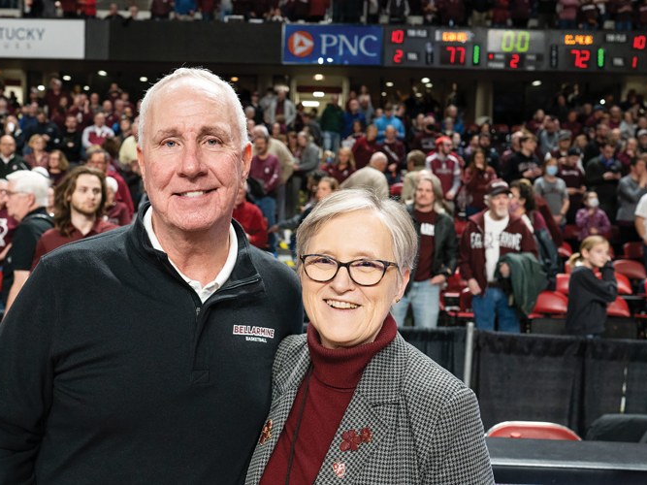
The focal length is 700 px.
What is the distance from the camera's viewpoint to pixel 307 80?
1978cm

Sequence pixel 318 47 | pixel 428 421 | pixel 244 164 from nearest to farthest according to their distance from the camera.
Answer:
pixel 428 421
pixel 244 164
pixel 318 47

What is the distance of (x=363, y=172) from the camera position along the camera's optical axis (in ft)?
24.5

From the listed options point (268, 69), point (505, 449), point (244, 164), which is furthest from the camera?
point (268, 69)

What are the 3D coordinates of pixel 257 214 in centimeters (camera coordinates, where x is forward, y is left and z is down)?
(704, 67, -28)

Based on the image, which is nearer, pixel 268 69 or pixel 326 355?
pixel 326 355

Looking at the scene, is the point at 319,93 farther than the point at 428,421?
Yes

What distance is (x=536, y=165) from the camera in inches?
425

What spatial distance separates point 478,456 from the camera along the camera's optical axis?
1.49m

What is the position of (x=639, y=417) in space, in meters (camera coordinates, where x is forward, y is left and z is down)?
(3.38, -1.52, 0.84)

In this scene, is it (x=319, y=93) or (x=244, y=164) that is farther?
(x=319, y=93)

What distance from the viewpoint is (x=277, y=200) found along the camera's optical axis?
10.3m

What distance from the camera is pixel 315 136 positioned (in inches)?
545

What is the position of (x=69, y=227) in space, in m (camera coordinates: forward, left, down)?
(4.35, 1.59, -0.09)

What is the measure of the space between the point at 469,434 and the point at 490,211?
5.30 metres

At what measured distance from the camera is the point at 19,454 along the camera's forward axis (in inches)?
61.0

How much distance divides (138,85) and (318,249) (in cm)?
1953

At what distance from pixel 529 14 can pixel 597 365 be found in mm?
13658

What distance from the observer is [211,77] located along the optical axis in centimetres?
171

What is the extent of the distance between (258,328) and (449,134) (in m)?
12.2

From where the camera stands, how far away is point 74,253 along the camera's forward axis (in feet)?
5.27

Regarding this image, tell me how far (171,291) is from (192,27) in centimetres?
1576

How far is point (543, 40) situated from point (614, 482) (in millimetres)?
15371
